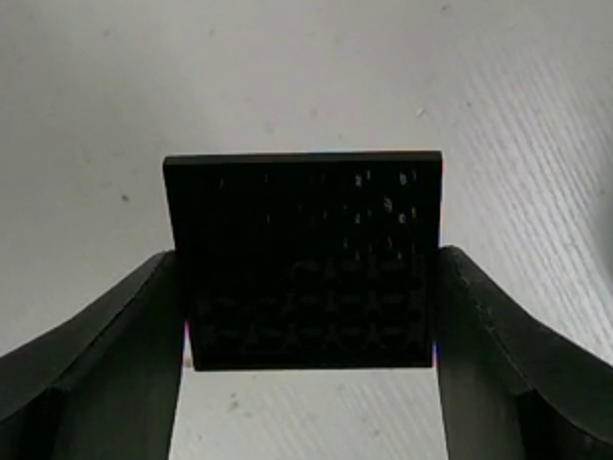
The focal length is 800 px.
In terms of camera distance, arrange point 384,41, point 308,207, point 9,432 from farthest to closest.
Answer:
point 384,41
point 308,207
point 9,432

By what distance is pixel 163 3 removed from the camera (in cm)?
31.2

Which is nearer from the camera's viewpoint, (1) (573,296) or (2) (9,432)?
(2) (9,432)

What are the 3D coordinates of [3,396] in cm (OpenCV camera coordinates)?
(-3.1, 1.7, 8.4)

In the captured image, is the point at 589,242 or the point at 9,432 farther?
the point at 589,242

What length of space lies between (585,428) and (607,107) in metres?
0.269

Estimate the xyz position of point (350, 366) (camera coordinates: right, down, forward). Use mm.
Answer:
(9, 27, 161)

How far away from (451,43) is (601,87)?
0.063m

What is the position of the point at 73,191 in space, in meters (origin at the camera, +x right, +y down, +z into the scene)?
(-0.093, -0.016, 0.321)

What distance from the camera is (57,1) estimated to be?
31.4 centimetres

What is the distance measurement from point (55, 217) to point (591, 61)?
8.80 inches

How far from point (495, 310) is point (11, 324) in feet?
0.858

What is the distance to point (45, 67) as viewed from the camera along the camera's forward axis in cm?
31.6

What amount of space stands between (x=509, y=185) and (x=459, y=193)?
2.0 cm

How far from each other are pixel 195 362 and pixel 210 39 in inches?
7.23

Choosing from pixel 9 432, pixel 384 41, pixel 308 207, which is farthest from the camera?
pixel 384 41

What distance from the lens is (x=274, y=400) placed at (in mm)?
326

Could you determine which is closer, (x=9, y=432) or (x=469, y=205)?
(x=9, y=432)

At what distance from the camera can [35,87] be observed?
0.317m

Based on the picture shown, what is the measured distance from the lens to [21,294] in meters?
0.325

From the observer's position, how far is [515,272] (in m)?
0.318

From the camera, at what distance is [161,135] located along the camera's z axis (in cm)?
31.7

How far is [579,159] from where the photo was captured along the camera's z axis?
31.3 centimetres
